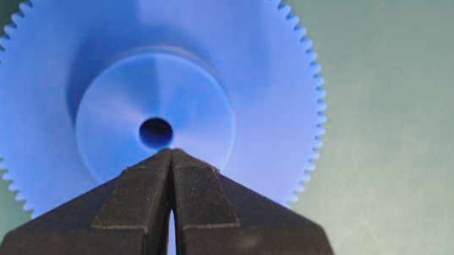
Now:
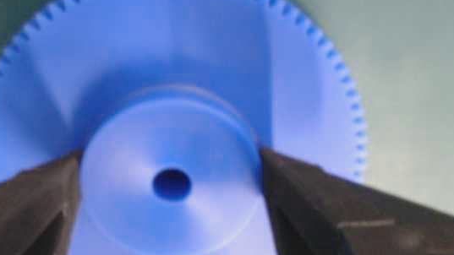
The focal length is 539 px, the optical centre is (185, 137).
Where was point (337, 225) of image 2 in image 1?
on the gripper
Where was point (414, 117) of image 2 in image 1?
[370, 108]
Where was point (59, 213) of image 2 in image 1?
on the gripper
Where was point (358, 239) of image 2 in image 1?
on the gripper
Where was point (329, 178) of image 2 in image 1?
on the gripper
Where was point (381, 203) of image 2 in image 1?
on the gripper
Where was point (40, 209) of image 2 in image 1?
on the gripper
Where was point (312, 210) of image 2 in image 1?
on the gripper
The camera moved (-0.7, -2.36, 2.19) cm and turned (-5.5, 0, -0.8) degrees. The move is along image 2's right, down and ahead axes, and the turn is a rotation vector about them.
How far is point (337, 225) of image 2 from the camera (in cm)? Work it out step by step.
In image 1: it moves with the camera, so can't triangulate
Depth ≈ 9.9 cm
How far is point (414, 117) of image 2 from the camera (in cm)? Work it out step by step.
In image 1: (370, 108)
Lens distortion: small
Corrected for the turn = (370, 108) rotated by (5.5, 0, 0.8) degrees = (373, 58)
Disparity in y = 58 − 117 = -59 px
Pixels from centre = 58 − 137 = -79 px
Depth = (focal length × move down − pixels from centre × move ahead) / disparity = (539 × (-2.36) − (-79) × 2.19) / (-59) = (-1272.04 − (-173.01)) / (-59) = -1099.03 / (-59) = 18.6 cm
